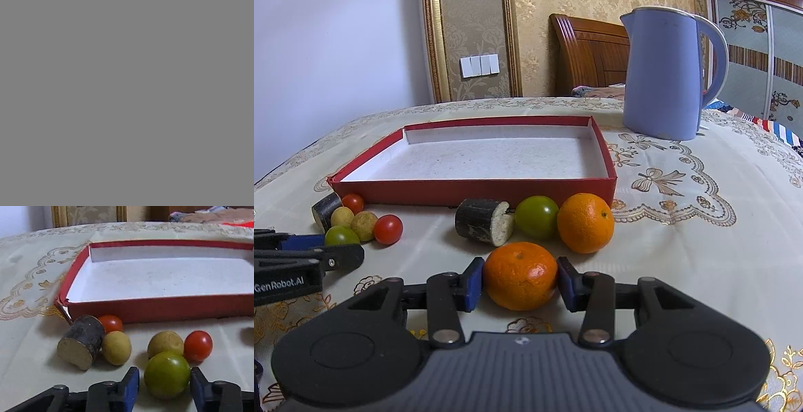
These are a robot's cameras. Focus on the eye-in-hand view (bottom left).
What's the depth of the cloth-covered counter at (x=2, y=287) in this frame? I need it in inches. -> About 13 inches
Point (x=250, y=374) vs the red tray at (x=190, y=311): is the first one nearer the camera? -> Yes
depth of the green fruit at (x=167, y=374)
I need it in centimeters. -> About 14 centimeters
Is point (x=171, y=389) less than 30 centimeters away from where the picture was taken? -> Yes
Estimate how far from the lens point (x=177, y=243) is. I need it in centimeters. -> About 37 centimeters
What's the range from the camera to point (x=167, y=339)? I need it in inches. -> About 7 inches
